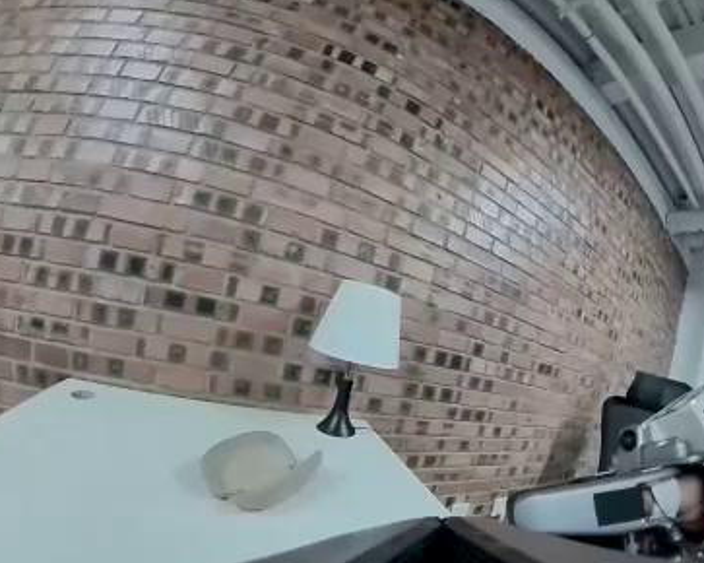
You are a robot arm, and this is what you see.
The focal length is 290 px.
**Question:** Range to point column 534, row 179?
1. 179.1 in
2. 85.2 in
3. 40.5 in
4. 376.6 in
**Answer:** 3. 40.5 in

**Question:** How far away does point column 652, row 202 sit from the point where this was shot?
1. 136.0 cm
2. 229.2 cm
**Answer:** 1. 136.0 cm

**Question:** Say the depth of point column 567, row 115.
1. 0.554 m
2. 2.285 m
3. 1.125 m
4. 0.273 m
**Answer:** 3. 1.125 m

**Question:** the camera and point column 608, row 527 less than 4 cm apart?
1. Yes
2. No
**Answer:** 2. No

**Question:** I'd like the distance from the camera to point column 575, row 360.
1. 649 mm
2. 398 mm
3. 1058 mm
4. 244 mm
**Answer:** 3. 1058 mm

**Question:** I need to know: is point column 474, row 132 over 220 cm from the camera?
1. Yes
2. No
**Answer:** 2. No

